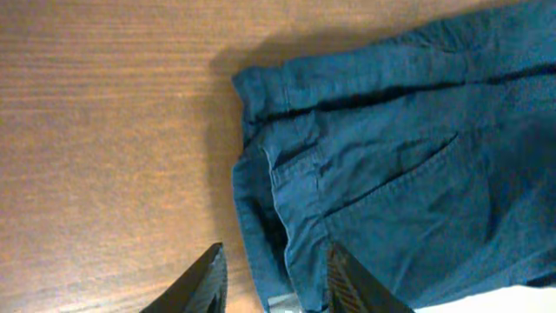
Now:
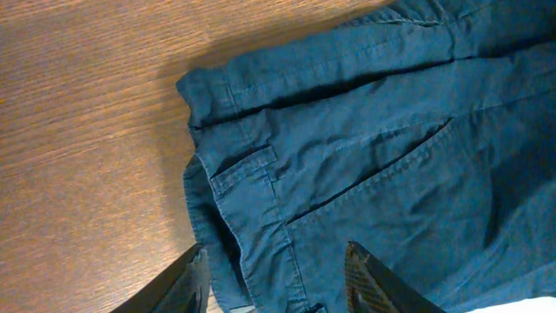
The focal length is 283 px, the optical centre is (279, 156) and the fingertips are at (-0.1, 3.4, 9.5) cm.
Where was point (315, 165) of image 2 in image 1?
[352, 165]
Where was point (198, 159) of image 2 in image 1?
[260, 153]
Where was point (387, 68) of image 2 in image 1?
[414, 84]
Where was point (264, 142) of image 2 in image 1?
[313, 141]
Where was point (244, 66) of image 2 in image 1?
[299, 69]
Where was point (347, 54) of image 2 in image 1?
[386, 68]
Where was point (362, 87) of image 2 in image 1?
[397, 99]
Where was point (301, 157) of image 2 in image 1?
[342, 157]
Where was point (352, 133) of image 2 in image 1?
[386, 139]
